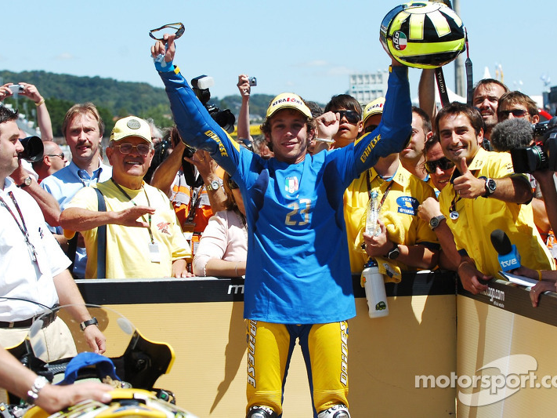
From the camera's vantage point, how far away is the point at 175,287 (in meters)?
9.75

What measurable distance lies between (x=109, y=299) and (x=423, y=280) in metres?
2.35

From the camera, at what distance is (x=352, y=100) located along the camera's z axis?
39.2 ft

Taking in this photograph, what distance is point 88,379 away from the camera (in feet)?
16.4

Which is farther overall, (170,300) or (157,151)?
(157,151)

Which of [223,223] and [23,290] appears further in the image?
[223,223]

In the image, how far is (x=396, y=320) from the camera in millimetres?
10105

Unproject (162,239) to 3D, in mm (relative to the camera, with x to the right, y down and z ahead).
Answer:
(-904, 238, 10364)

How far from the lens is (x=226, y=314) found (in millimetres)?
9893

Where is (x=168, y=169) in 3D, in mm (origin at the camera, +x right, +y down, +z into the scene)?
(-971, -344, 11685)

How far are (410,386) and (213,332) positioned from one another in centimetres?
158

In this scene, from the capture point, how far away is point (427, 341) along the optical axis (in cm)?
1015

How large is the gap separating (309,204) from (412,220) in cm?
197

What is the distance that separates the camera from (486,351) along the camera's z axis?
9196mm

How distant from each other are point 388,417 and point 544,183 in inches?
117

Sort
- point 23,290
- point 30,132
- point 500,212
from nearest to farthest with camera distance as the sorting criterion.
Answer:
point 23,290
point 500,212
point 30,132

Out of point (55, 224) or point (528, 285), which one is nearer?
point (528, 285)

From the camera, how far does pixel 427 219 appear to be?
9.60 meters

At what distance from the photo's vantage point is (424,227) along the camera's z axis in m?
9.91

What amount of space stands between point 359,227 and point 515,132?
6.20 ft

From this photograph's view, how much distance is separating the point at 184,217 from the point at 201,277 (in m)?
2.66

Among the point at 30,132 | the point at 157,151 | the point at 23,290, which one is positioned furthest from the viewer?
the point at 30,132

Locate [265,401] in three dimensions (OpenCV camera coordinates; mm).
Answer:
(-73, 1123, 7743)
